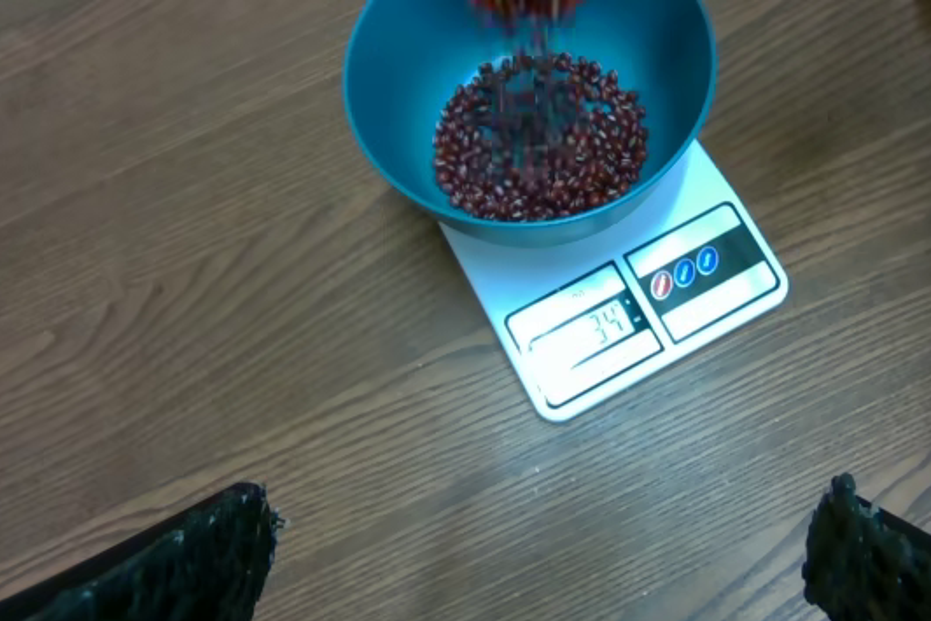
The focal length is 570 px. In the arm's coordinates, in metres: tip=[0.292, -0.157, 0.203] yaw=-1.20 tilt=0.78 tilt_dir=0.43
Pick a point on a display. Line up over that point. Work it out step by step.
Display: pixel (592, 327)
Spot straight below the gripper: (573, 509)
Error right in the image ≈ 0.012 m
Error up in the image ≈ 0.092 m
Image right, in the arm's axes = (cos(yaw), sin(yaw)) = (cos(-1.20), sin(-1.20)) = (0.362, -0.932)
Image up, in the arm's axes = (-sin(yaw), cos(yaw)) = (0.932, 0.362)
Move = error right × image right + error up × image up = 0.012 × (0.362, -0.932) + 0.092 × (0.932, 0.362) = (0.090, 0.022) m
Target = tip + move = (0.292, -0.157) + (0.090, 0.022) = (0.382, -0.135) m
Length of the move = √(0.090² + 0.022²) = 0.093 m
Lined up already (within 0.02 m)? 0.093 ≥ 0.02, so no
